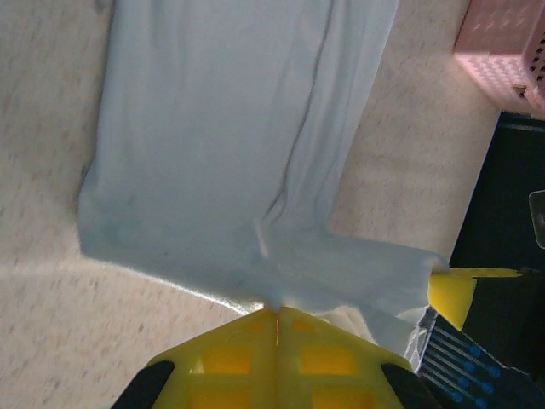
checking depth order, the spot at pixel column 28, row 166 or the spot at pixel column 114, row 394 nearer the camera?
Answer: The spot at pixel column 28, row 166
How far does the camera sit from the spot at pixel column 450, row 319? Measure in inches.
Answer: About 8.5 in
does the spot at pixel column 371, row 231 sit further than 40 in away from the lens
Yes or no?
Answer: No
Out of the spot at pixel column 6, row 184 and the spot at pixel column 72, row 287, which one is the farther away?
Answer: The spot at pixel column 72, row 287
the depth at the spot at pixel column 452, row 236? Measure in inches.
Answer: About 24.3 in
